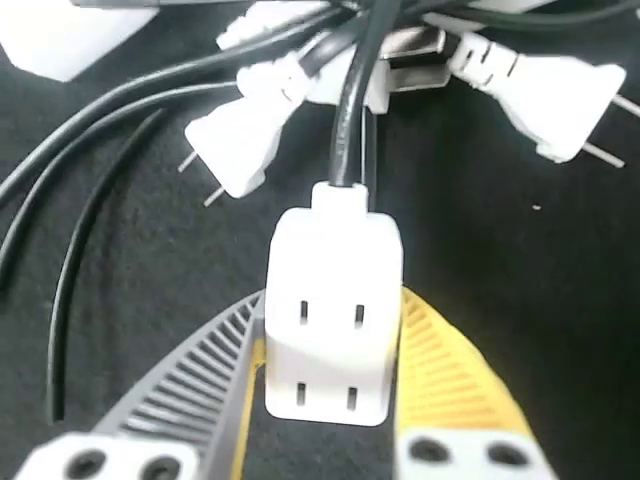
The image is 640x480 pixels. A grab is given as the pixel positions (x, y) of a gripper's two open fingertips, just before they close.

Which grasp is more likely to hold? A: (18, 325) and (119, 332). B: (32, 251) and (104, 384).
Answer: A

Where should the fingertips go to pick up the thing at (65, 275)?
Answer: [[30, 319], [105, 329]]

